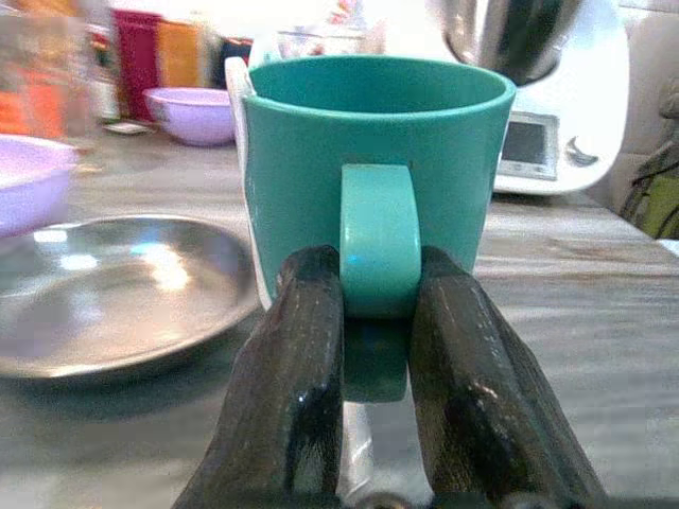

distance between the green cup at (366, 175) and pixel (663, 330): 0.307 metres
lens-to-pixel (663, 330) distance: 0.296 metres
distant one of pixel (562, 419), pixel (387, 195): pixel (387, 195)
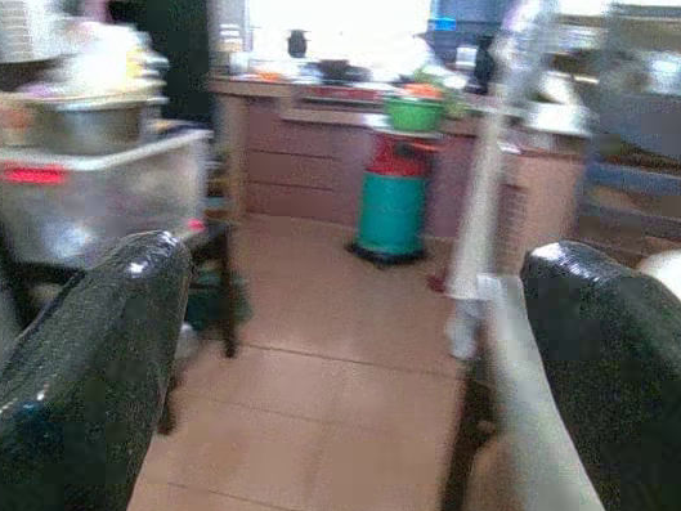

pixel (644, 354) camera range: 0.068 metres
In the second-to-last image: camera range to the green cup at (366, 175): 0.092 metres
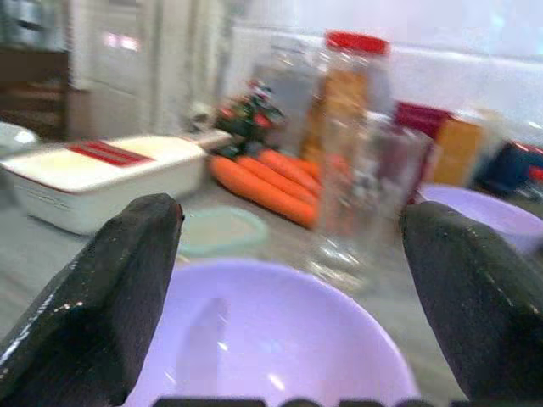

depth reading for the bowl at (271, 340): 0.191 metres
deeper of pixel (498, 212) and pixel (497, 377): pixel (498, 212)
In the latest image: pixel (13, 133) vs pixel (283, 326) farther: pixel (13, 133)
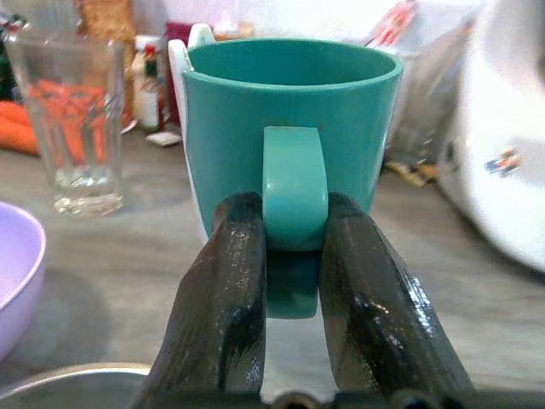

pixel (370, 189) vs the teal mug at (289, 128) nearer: the teal mug at (289, 128)
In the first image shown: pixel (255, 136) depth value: 0.107 metres
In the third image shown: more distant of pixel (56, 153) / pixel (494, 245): pixel (56, 153)
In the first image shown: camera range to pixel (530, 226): 0.449 metres
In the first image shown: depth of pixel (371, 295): 0.077 metres
